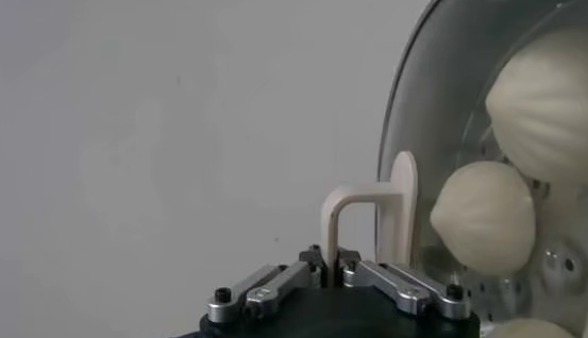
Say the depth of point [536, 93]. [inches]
6.0 inches
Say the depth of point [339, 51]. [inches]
18.8 inches
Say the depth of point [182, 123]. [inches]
19.2 inches
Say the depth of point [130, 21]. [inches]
18.5 inches
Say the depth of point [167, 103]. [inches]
19.1 inches
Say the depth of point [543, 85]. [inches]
5.9 inches
